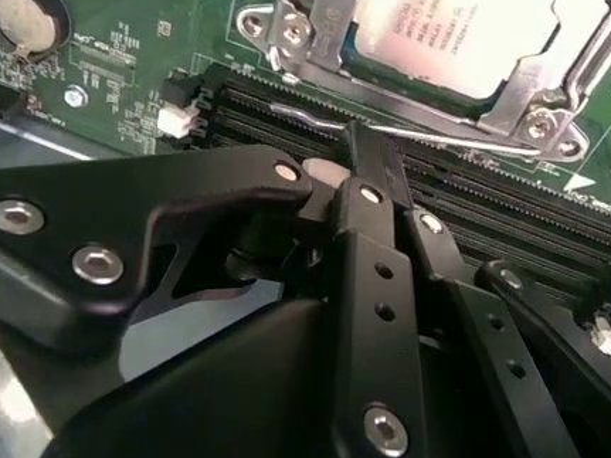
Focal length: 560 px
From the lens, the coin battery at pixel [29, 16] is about 0.16 metres away.
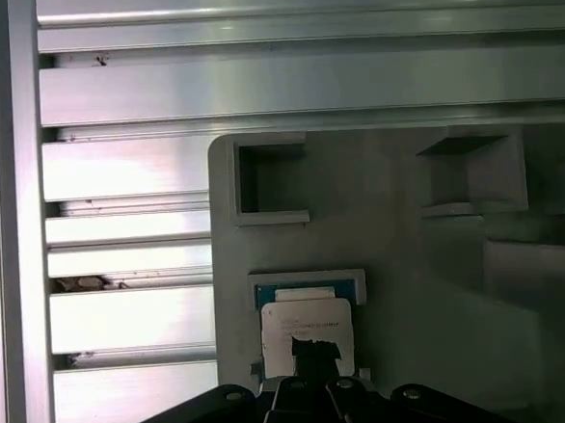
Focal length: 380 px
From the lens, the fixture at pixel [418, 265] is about 0.20 metres away.
